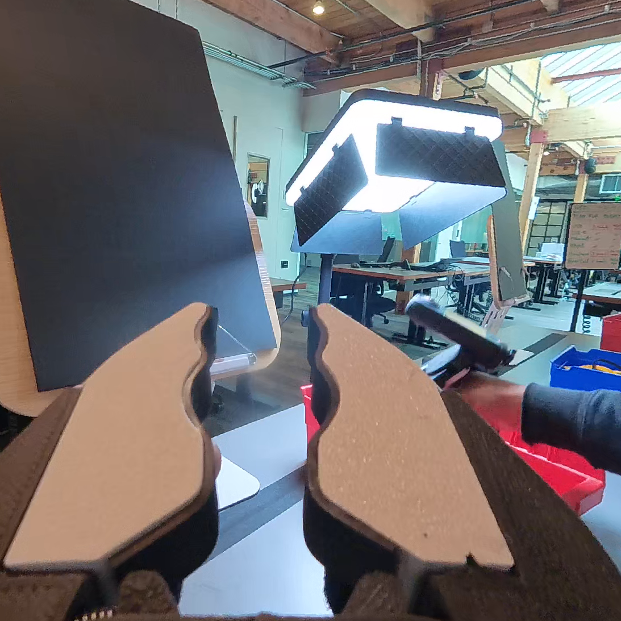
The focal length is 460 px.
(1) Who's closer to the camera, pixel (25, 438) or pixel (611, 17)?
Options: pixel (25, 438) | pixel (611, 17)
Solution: pixel (25, 438)
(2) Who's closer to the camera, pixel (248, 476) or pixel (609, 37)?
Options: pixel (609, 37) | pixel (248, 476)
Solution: pixel (248, 476)
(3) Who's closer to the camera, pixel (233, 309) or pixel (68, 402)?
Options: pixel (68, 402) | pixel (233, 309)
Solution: pixel (68, 402)
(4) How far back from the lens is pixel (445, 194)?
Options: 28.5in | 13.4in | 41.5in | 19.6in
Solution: 28.5in
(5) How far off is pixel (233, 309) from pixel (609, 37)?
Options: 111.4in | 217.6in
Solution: 217.6in
